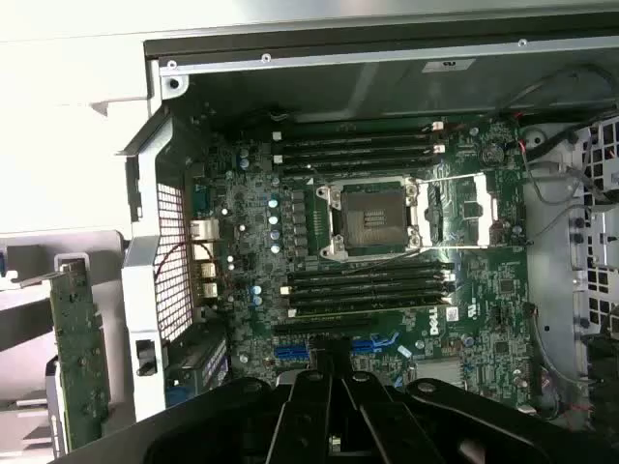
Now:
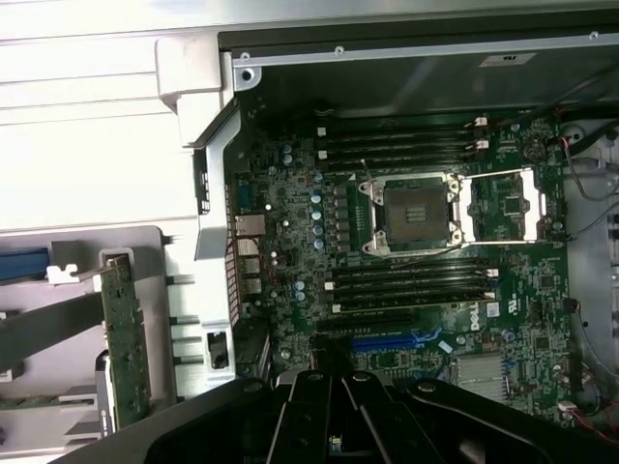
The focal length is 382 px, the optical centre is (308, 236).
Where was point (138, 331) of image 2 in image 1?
[96, 335]
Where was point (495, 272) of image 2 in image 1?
[452, 276]
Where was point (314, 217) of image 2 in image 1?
[271, 221]
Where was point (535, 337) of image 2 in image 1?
[495, 342]
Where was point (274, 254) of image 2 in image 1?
[230, 259]
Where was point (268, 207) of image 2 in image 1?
[224, 211]
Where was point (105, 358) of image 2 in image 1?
[56, 363]
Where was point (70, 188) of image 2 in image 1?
[30, 192]
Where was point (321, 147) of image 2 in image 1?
[277, 151]
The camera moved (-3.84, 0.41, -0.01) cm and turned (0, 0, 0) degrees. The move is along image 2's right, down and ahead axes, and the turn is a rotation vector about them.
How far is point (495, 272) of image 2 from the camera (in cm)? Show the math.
Match in image 1: (452, 276)
Lens distortion: small
Corrected for the turn = (452, 276) rotated by (0, 0, 0) degrees = (452, 276)
Disparity in x = 452 - 495 = -43 px
Pixels from centre = 452 - 308 = 144 px
Depth = (focal length * move right - pixels from centre * move ahead) / disparity = (382 * (-3.84) - 144 * (-0.01)) / (-43) = (-1466.88 - (-1.44)) / (-43) = -1465.44 / (-43) = 34.1 cm
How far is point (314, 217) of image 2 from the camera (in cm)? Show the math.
Match in image 1: (271, 221)
Lens distortion: small
Corrected for the turn = (271, 221) rotated by (0, 0, 0) degrees = (271, 221)
Disparity in x = 271 - 314 = -43 px
Pixels from centre = 271 - 308 = -37 px
Depth = (focal length * move right - pixels from centre * move ahead) / disparity = (382 * (-3.84) - (-37) * (-0.01)) / (-43) = (-1466.88 - 0.37) / (-43) = -1467.25 / (-43) = 34.1 cm
